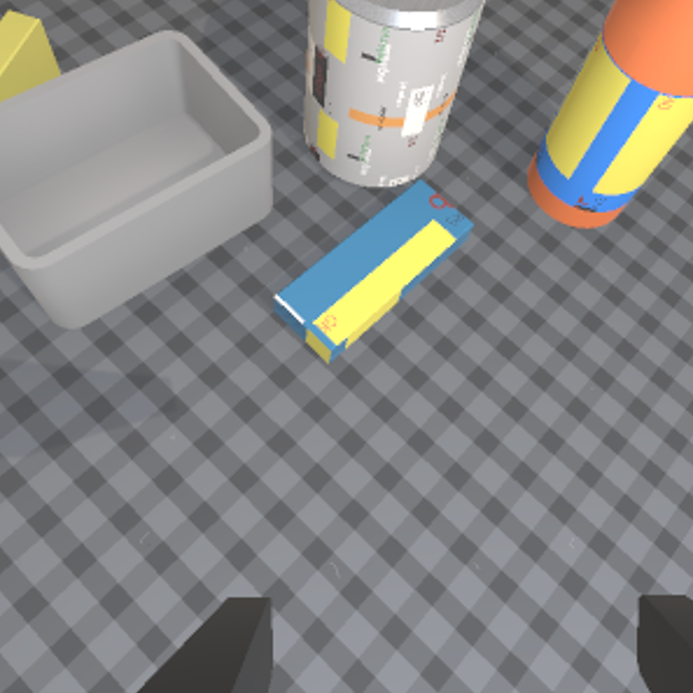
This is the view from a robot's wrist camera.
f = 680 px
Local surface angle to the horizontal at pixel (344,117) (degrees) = 90
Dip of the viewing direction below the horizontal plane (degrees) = 66
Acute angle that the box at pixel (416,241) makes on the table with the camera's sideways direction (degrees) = 45
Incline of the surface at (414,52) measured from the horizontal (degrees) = 90
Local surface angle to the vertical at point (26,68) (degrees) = 0
